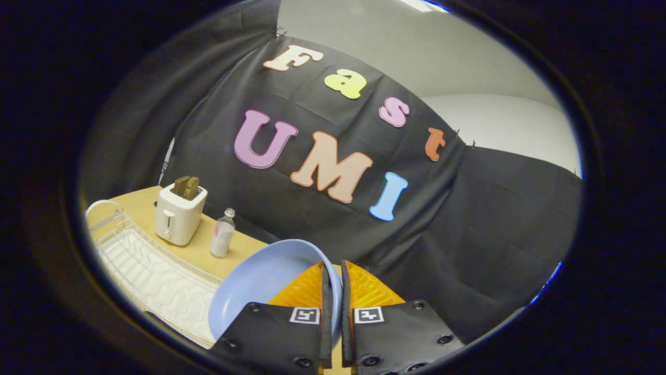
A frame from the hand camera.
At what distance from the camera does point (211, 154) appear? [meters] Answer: About 0.655 meters from the camera.
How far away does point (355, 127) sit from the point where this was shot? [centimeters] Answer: Estimated at 83.0 centimeters.
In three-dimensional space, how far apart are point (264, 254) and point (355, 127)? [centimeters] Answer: 81.6 centimeters
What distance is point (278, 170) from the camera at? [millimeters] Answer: Somewhere near 754 millimeters.
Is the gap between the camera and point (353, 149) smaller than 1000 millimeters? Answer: Yes
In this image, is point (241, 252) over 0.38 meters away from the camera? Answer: Yes
